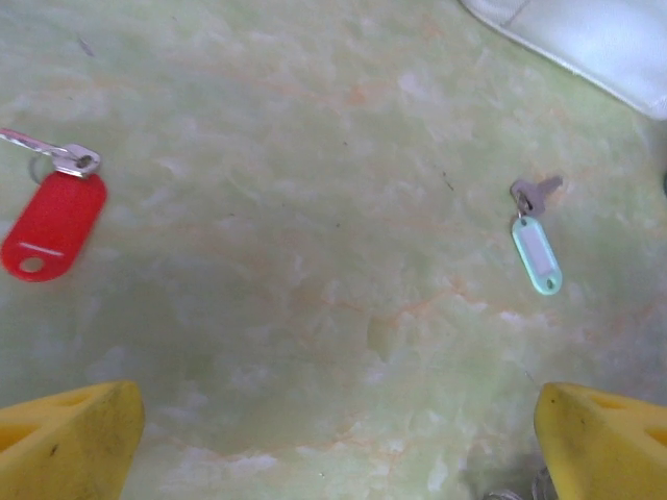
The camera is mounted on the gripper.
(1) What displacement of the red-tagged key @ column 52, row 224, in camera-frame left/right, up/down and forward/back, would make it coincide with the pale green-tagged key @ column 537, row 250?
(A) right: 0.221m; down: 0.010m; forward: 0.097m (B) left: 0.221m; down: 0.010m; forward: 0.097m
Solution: (A) right: 0.221m; down: 0.010m; forward: 0.097m
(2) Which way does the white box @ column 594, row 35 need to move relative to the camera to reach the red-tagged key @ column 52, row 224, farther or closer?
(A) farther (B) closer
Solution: (B) closer
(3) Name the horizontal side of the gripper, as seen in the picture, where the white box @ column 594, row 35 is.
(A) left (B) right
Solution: (B) right
